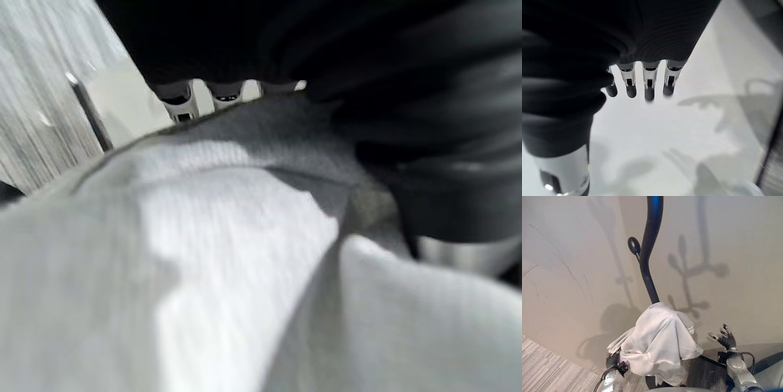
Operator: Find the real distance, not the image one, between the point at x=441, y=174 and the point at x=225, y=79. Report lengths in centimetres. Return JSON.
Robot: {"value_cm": 6.9}
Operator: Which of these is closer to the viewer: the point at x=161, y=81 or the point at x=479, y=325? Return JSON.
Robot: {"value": "point at x=479, y=325"}
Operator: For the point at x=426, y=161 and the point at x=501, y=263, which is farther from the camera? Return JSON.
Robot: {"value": "point at x=501, y=263"}
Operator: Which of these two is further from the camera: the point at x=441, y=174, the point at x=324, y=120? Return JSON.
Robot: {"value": "point at x=324, y=120"}
